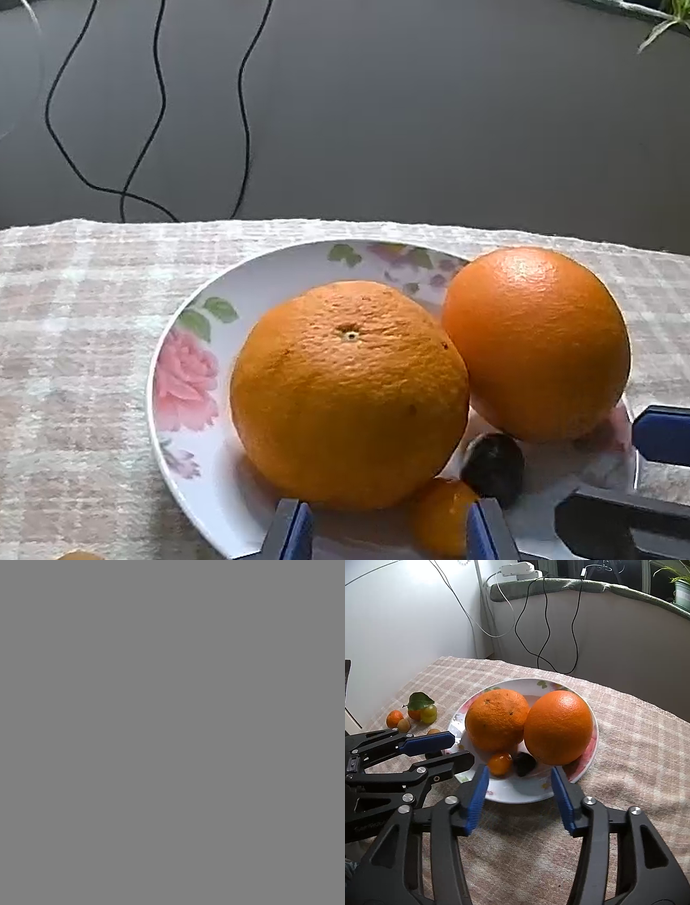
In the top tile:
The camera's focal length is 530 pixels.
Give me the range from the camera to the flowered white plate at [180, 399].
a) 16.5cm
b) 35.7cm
a
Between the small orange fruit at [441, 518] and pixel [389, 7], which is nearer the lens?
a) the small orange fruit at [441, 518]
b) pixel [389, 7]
a
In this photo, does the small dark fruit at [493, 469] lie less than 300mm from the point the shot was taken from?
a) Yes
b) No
a
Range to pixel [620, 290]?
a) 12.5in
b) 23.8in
a
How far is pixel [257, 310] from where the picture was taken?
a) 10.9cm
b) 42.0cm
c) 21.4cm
c
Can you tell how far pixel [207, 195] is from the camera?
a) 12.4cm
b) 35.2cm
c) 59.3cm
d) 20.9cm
c
